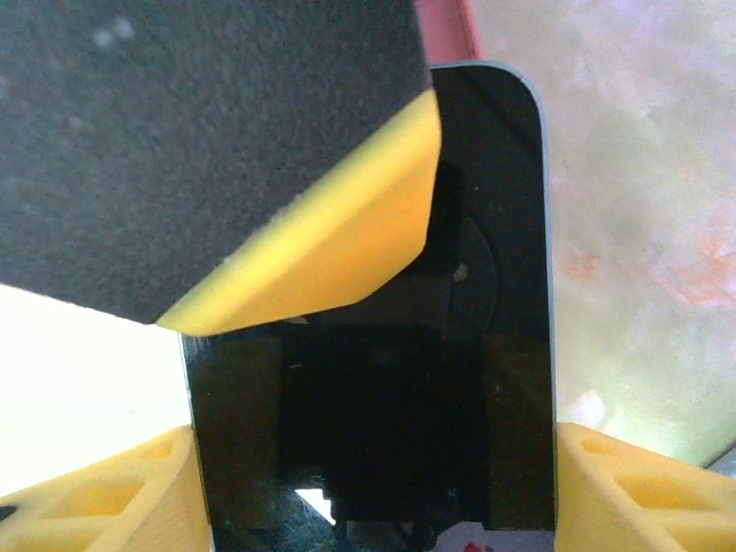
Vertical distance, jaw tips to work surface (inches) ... 3.2
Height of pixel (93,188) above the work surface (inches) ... 5.3
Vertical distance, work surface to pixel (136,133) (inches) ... 5.3
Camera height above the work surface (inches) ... 6.8
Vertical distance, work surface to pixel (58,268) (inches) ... 5.2
